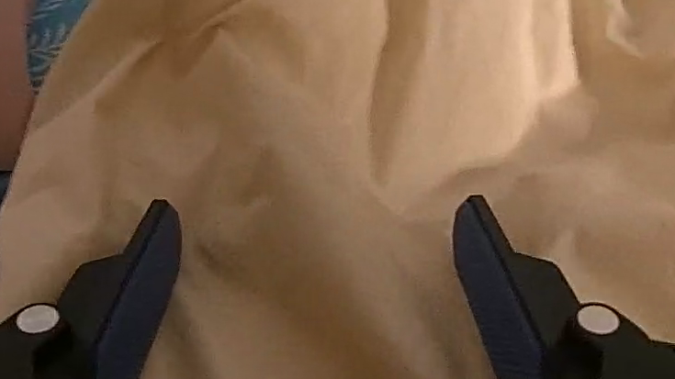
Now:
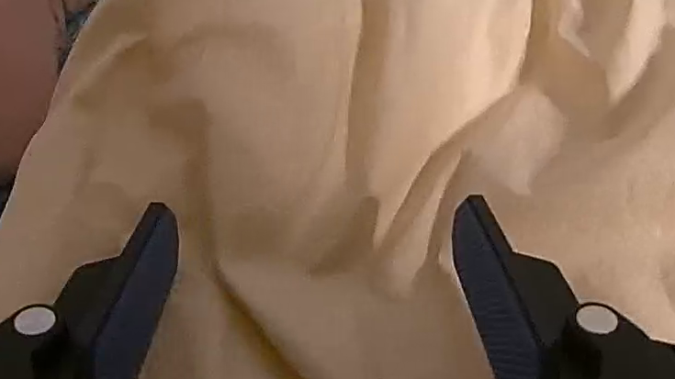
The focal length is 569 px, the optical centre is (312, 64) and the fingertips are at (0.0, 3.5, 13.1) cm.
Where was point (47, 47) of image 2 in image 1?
[16, 21]
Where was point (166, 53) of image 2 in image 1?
[174, 40]
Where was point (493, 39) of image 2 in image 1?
[535, 38]
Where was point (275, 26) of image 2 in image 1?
[298, 14]
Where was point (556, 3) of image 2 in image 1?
[597, 5]
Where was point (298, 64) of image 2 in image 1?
[319, 55]
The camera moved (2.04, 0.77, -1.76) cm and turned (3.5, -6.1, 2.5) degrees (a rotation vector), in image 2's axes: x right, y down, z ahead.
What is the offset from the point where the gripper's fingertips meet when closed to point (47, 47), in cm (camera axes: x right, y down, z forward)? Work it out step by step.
Same point in image 1: (16, 21)
Lens distortion: too large to triangulate
Estimated depth ≈ 20.1 cm
Right of the camera ≈ -10.1 cm
Down from the camera ≈ -0.7 cm
From the fingertips = (right, down, depth) - fingertips = (-10.1, -0.7, 20.1) - (0.0, 3.5, 13.1) = (-10.1, -4.2, 7.0) cm
Between the fingers? no
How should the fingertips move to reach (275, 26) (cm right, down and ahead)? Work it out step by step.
Same point in image 1: (298, 14)
Lens distortion: small
Without the rotation = (298, 14) rotated by (-3.5, 6.1, -2.5) degrees = (357, 48)
Disparity in x = 357 - 275 = 82 px
Pixels from centre = 357 - 312 = 45 px
Depth = (focal length * move right - pixels from centre * move ahead) / disparity = (569 * 2.04 - 45 * (-1.76)) / 82 = (1160.76 - (-79.2)) / 82 = 1239.96 / 82 = 15.1 cm
Right of the camera = (x - centre x) * depth / focal length = (275 - 312) * 15.1 / 569 = -1.0 cm
Down from the camera = (y - centre y) * depth / focal length = (26 - 64) * 15.1 / 569 = -1.0 cm
From the fingertips = (right, down, depth) - fingertips = (-1.0, -1.0, 15.1) - (0.0, 3.5, 13.1) = (-1.0, -4.5, 2.0) cm
Between the fingers? no
